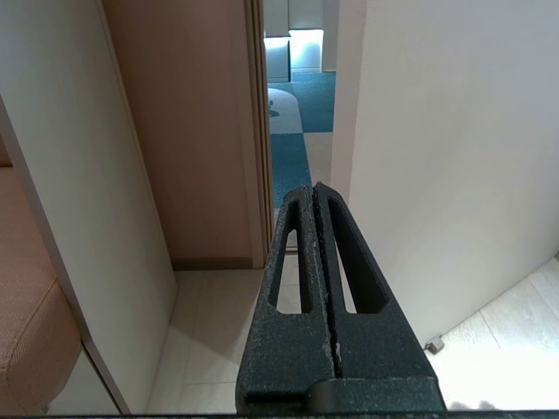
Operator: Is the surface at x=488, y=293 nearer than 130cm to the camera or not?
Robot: Yes.
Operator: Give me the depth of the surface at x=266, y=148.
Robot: 100.5cm.
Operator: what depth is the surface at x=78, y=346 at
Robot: 65.4cm.
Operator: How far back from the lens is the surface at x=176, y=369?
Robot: 96.9cm.
